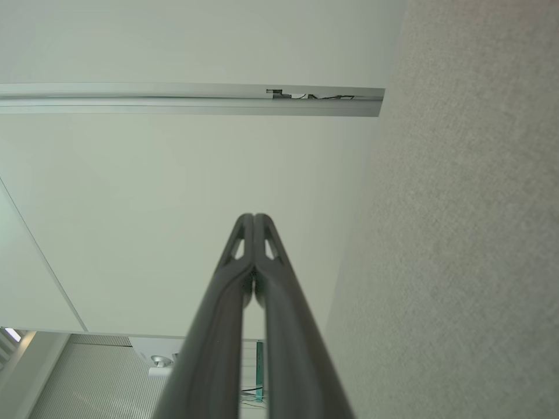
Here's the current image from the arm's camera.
How far would I have to move to get from the grey tabletop seen at (498, 233) to the surface at (442, 242) in a straight line? In mm, please. No need to be exact.
Answer:
51 millimeters
farther from camera: the surface at (441, 302) than the grey tabletop seen at (498, 233)? Write 1 for yes and 0 for no.
Answer:
1
How far does the camera sit from the surface at (70, 217)? In mm, please. No need to be exact.
Answer:
837 millimeters
Depth to the surface at (54, 166), please. In mm, please. No need to be exact.
Answer:
728 millimeters
How far back from the lens is the surface at (81, 279)? In mm, please. No need to be exact.
Answer:
1002 millimeters
From the camera, how far is the surface at (510, 123)? In mm, please. No need to be exact.
Answer:
163 millimeters
